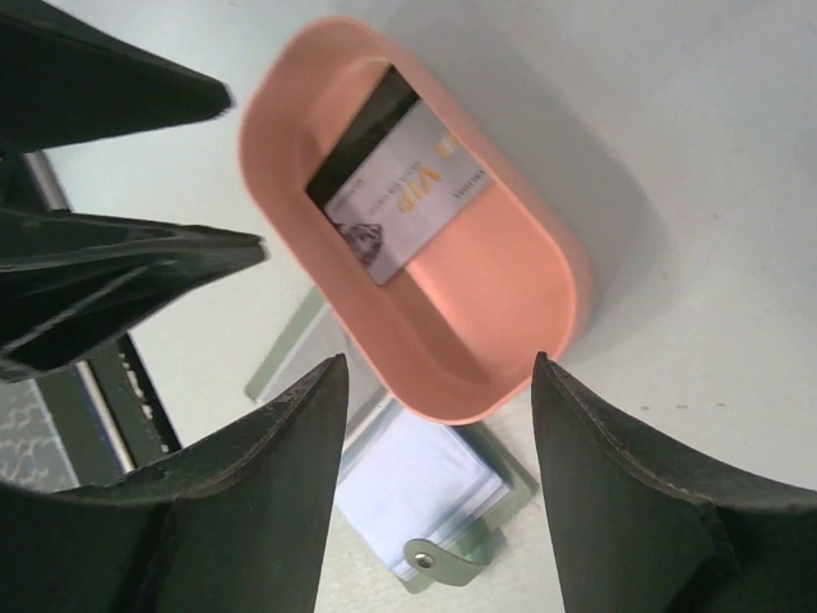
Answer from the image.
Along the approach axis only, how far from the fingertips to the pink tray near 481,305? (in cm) Still 8.6 centimetres.
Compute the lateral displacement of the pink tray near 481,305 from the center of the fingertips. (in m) From here, 0.020 metres to the right.
